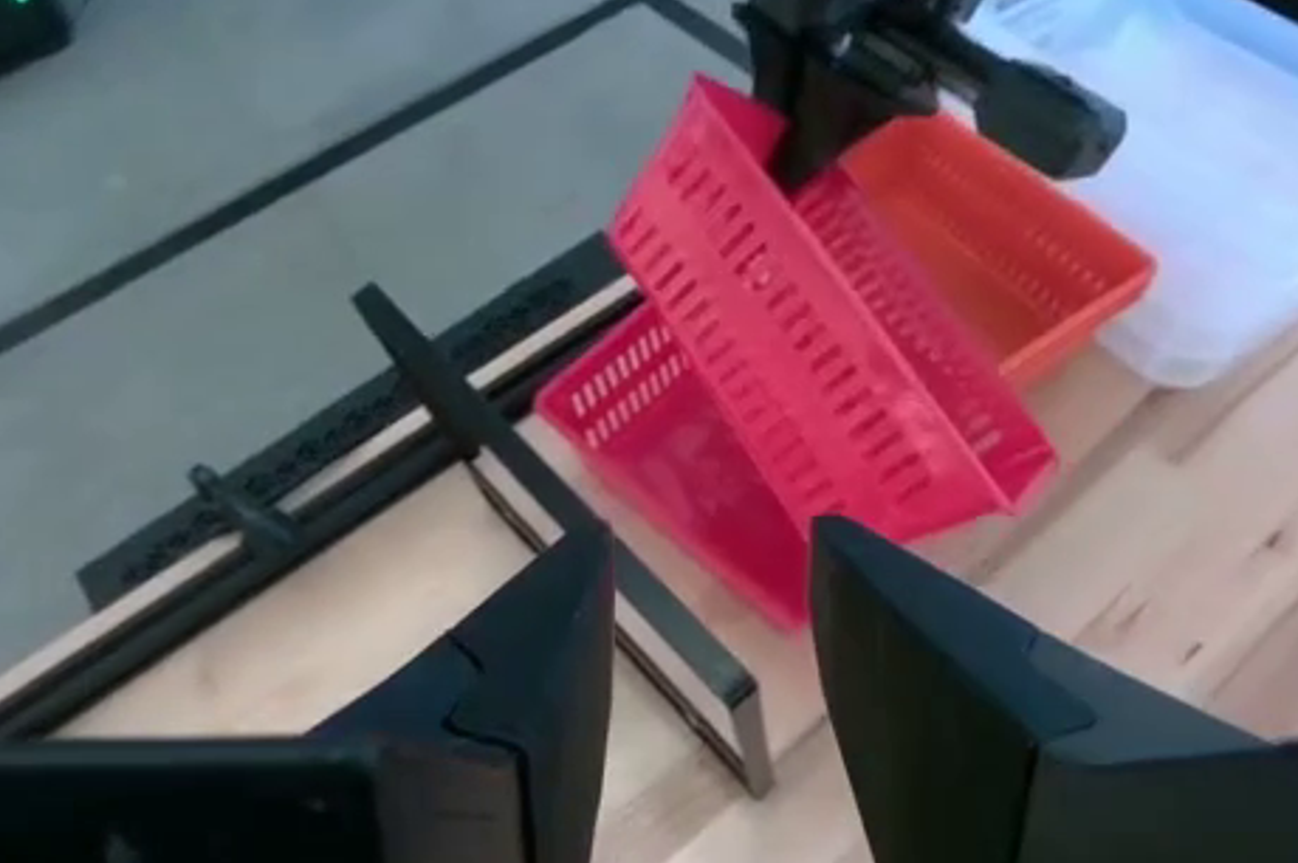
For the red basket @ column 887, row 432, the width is 6 inches.
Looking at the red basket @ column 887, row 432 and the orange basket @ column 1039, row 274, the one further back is the orange basket.
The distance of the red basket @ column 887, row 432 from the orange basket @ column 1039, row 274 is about 9 inches.
